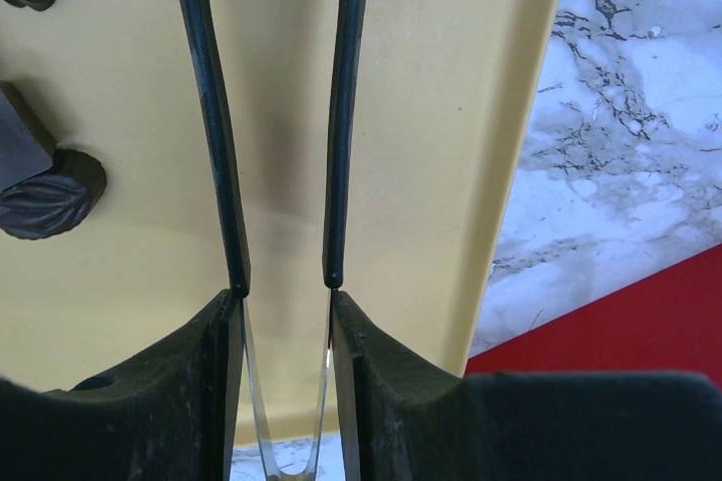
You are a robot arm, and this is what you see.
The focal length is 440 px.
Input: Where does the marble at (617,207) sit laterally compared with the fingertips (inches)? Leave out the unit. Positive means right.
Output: 5.8
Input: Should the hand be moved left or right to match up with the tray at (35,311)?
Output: left
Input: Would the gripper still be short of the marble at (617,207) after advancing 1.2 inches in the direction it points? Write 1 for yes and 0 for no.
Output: 1
